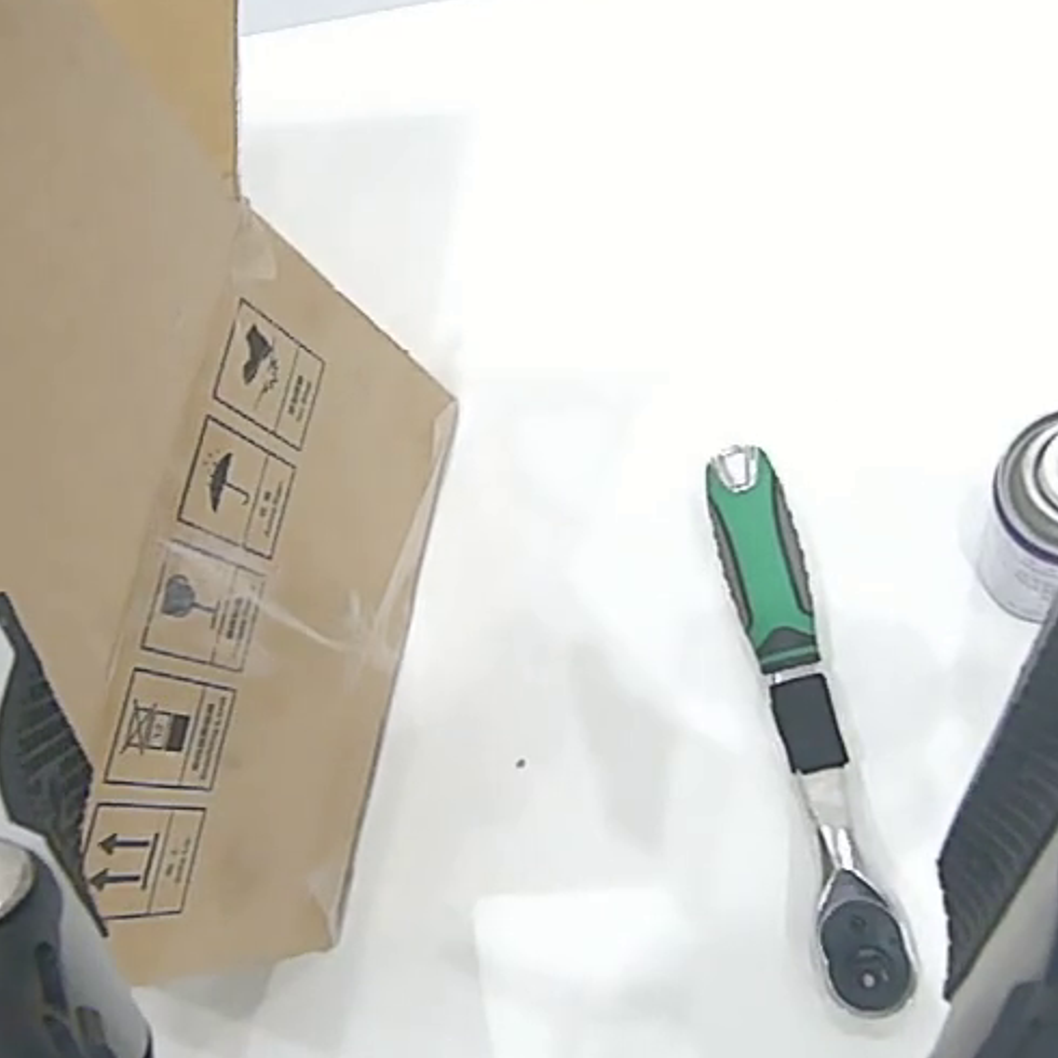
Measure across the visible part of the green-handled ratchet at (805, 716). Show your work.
True span ≈ 19.1 cm
Endpoints: (738, 445), (880, 1015)
Span in pixels = √((880 − 738)² + (1015 − 445)²) = 587 px
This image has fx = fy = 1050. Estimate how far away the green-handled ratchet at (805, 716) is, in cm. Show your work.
Depth = focal length × true span / span in pixels = 1050 × 19.1 / 587 = 34.2 cm
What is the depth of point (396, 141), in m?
0.497
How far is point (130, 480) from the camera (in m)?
0.274
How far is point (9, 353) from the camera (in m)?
0.226
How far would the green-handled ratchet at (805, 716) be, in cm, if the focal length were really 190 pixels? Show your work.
Depth = focal length × true span / span in pixels = 190 × 19.1 / 587 = 6.2 cm
